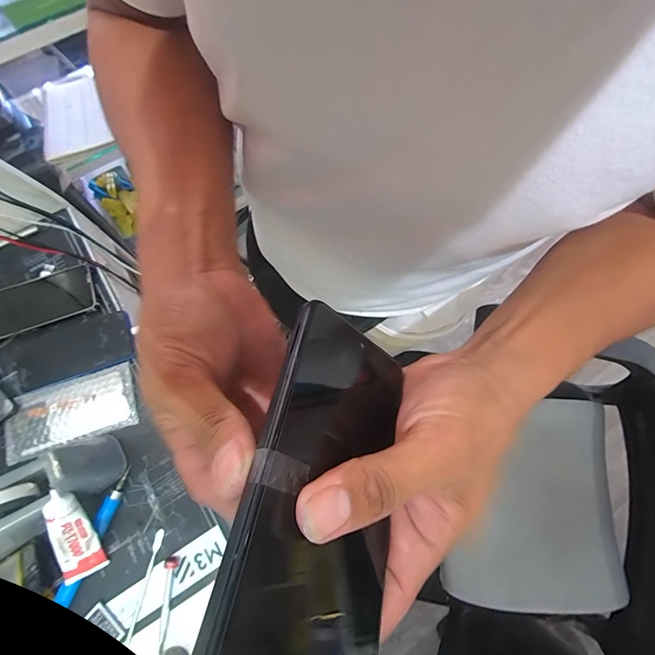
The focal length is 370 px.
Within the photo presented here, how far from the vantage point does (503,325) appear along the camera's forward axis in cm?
22.9

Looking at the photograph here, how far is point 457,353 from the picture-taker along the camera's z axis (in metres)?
0.212

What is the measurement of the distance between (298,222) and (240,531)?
0.212m

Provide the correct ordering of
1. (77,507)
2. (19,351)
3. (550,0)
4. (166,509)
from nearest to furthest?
1. (550,0)
2. (77,507)
3. (166,509)
4. (19,351)

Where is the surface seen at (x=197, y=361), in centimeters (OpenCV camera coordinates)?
(-6.0, 1.5, 16.9)

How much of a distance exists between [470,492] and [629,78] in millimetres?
163

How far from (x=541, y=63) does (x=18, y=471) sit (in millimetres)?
581

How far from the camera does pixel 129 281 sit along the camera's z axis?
68.3 cm

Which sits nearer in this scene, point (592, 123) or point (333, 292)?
point (592, 123)

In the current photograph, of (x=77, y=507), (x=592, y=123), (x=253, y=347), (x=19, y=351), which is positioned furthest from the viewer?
(x=19, y=351)

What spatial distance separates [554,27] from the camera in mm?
118

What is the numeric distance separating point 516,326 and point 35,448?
0.588 m

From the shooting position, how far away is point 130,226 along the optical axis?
1.074m

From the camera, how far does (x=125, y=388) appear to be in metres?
0.513

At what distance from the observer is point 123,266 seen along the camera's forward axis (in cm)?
67.3

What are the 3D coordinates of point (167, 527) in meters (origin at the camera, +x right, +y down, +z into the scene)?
(-0.204, 0.256, 0.473)

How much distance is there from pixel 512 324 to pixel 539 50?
0.144 metres

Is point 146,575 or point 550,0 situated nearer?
point 550,0

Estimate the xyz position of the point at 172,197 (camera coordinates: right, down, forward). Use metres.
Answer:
(-0.096, -0.081, 0.229)

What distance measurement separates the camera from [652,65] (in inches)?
4.74

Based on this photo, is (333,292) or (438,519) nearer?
(438,519)

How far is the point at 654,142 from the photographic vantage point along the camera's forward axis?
5.46 inches

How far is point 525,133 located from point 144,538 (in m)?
0.567
